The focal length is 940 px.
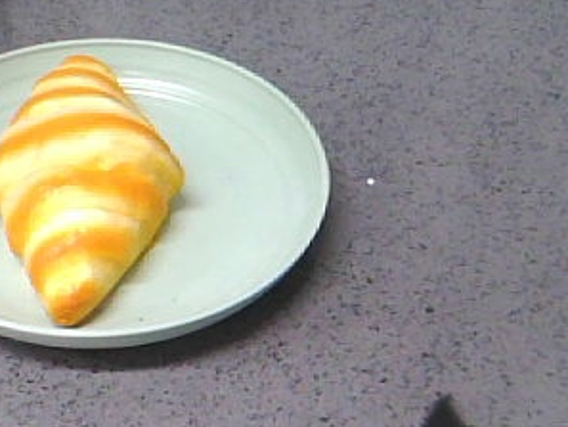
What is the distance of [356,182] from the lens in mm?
450

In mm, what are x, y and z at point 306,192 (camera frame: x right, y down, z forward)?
(10, -9, 411)

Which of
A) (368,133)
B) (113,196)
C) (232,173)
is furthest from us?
(368,133)

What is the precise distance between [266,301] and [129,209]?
0.068 meters

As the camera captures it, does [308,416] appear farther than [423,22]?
No

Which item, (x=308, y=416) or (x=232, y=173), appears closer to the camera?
(x=308, y=416)

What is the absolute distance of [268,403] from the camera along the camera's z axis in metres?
0.350

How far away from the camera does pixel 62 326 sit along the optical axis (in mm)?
355

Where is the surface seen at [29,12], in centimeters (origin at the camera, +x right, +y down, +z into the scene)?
(-14.7, -11.7, 54.0)

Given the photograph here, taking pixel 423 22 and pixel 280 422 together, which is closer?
pixel 280 422

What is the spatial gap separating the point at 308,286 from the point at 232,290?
0.035 m

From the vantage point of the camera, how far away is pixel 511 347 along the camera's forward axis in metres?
0.383

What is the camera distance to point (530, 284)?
16.13 inches

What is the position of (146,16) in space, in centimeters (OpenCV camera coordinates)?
(-8.0, -11.4, 54.7)

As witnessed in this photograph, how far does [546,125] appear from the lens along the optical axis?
1.629 ft

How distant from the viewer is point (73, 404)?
0.339m

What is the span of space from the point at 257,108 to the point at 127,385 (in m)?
0.161

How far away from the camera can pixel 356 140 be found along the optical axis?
474 millimetres

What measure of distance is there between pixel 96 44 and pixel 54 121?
0.104 metres

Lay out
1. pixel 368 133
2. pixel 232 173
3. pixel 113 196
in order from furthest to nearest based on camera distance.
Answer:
pixel 368 133 → pixel 232 173 → pixel 113 196

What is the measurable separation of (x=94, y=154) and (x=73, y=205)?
0.024m

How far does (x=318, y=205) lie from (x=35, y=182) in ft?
0.382

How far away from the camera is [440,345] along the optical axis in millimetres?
380
